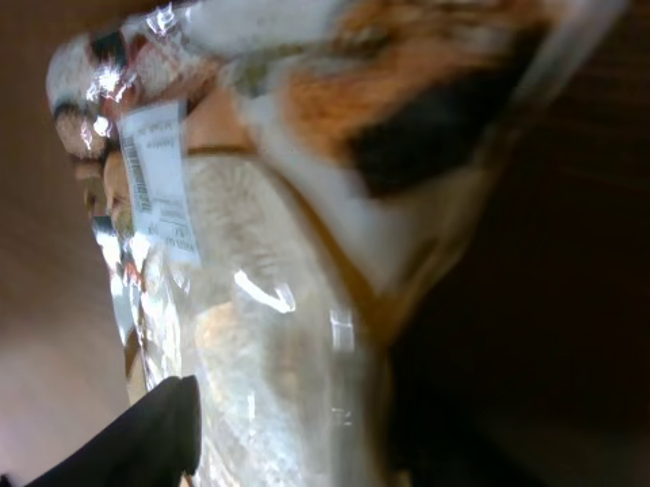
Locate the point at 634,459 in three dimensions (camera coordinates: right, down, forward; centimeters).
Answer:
(5.0, 3.5, 7.4)

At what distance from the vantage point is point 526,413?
83mm

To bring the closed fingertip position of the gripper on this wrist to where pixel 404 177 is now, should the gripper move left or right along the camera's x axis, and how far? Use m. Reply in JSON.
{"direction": "right", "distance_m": 0.019}

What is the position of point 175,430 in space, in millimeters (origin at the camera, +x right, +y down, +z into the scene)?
(-28, 35, 80)

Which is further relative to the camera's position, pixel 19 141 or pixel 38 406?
pixel 38 406

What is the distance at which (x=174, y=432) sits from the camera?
79 millimetres

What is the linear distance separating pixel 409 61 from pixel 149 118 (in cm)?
6.7

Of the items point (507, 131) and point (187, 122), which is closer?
point (507, 131)

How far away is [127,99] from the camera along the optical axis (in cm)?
11.1

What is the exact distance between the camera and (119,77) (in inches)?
4.43

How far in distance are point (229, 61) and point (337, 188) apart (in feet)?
0.12

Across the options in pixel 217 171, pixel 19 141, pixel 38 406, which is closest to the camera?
pixel 217 171

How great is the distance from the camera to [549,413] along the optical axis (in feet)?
0.27

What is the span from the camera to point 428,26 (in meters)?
0.07

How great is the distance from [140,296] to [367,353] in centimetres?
7.6

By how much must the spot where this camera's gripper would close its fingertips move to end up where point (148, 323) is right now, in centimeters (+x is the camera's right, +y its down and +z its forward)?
(-4.4, -1.2, 2.6)

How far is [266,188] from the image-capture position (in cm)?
8.0

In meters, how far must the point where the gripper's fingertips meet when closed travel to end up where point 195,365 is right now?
0.03

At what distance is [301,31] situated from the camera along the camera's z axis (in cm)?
7.5

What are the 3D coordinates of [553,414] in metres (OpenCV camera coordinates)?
(0.040, 0.030, 0.080)

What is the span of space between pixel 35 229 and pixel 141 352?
0.14m

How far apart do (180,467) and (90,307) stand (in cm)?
14.3

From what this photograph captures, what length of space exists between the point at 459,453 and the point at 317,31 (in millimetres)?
70

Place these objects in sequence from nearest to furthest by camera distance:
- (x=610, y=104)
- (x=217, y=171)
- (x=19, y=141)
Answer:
(x=610, y=104)
(x=217, y=171)
(x=19, y=141)

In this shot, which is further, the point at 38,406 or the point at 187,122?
the point at 38,406

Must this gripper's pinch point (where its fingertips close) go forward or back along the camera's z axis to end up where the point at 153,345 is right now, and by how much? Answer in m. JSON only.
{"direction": "forward", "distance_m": 0.025}

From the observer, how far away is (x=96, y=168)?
0.13 m
